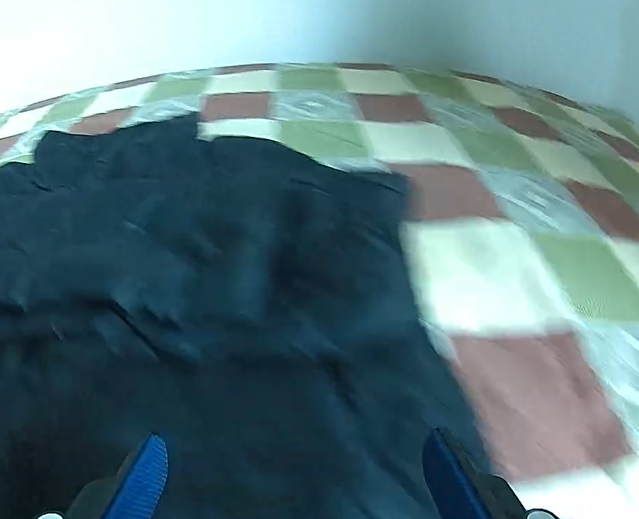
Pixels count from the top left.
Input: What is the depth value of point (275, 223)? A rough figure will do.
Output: roughly 0.27 metres
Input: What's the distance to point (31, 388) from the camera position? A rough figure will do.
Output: roughly 0.18 metres
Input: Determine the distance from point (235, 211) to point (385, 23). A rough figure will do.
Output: roughly 0.56 metres
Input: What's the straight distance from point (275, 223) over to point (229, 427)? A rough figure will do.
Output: roughly 0.14 metres
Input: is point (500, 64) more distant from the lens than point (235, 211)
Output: yes
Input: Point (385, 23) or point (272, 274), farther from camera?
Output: point (385, 23)
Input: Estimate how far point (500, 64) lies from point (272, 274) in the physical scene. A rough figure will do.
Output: roughly 0.70 metres
